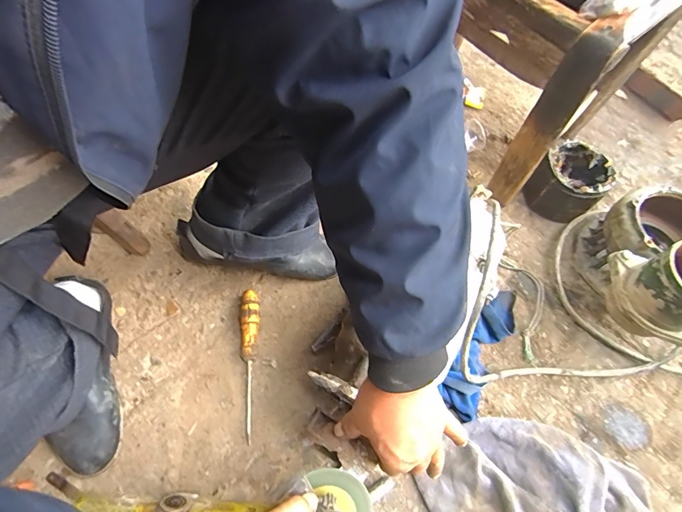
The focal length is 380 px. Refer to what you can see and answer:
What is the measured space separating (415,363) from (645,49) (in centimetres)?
70.3

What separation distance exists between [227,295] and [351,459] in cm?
32.1

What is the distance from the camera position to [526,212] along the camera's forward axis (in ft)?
2.415

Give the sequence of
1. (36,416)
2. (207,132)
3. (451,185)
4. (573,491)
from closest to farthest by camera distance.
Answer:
(451,185) < (207,132) < (36,416) < (573,491)

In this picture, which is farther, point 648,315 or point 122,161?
point 648,315

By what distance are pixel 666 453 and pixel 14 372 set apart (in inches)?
32.44

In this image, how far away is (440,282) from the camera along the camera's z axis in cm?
27.0

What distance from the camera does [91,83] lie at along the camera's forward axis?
180 mm

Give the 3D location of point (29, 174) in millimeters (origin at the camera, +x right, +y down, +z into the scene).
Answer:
(-193, -50, 237)

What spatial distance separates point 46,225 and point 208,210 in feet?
0.576

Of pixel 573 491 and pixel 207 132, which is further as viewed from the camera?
pixel 573 491

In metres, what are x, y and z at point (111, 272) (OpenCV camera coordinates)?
(-0.374, 0.028, 0.622)

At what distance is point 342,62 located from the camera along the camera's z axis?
0.703 feet

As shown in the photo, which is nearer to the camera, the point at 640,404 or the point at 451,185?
the point at 451,185

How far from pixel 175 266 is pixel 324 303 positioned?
0.257 meters

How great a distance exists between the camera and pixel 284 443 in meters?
0.531

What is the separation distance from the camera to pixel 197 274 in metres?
0.630

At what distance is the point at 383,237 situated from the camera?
0.249 metres

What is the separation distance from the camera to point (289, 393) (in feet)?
1.845

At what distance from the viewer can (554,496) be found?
483 mm

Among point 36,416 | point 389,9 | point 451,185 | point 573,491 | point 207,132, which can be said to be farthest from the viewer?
point 573,491

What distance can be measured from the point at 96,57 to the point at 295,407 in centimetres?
49.4

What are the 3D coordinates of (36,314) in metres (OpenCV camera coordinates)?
(-0.342, 0.066, 0.429)
